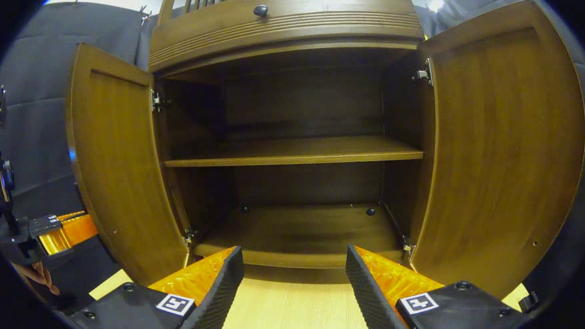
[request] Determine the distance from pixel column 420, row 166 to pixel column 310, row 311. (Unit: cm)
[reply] 45.3 centimeters
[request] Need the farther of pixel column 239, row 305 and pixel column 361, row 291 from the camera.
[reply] pixel column 239, row 305
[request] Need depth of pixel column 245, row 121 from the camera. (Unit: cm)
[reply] 74.6 centimeters
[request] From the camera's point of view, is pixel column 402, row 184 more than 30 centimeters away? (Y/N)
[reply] Y
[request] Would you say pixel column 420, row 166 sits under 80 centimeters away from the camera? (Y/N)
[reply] Y
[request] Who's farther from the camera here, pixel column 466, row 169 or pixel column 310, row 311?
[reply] pixel column 310, row 311
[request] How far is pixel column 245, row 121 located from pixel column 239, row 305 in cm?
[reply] 67.5 centimeters
